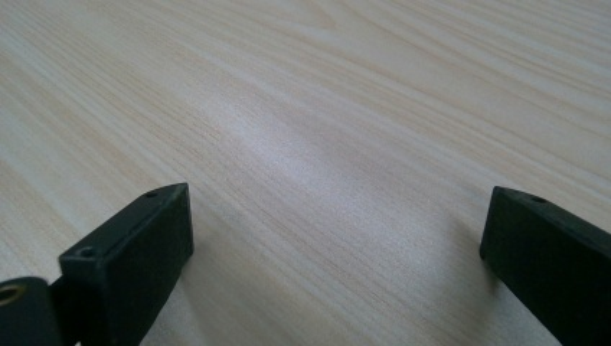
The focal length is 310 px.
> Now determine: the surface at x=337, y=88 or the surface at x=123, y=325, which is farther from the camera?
The surface at x=337, y=88
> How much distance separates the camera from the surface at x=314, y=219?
~4 inches
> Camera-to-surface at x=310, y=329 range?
~4 inches
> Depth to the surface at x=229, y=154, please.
~5 inches
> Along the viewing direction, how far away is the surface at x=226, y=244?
~4 inches
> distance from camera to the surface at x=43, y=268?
~4 inches
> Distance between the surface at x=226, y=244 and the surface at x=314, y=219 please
~1 inch
